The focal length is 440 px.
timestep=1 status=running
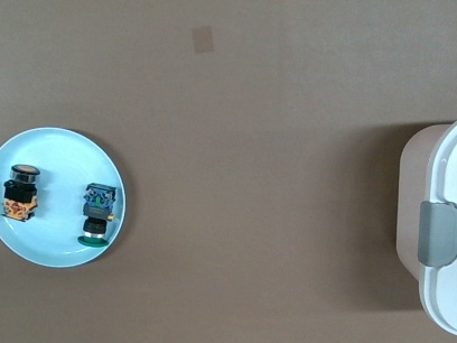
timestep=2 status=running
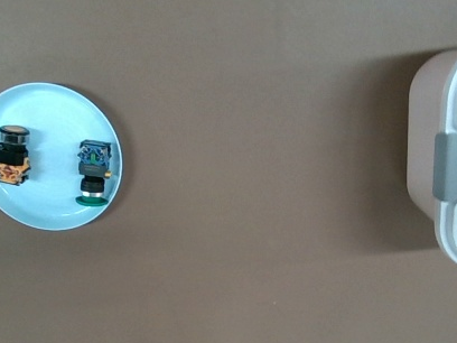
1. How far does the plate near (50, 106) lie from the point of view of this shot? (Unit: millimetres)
about 524 millimeters
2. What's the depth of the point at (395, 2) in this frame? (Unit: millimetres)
about 525 millimeters
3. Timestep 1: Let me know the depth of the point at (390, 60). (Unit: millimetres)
about 559 millimeters
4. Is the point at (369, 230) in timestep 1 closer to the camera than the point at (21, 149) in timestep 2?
no
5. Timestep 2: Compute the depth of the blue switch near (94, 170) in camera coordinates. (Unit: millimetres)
about 518 millimeters
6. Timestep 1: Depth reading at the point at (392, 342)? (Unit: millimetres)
about 617 millimeters
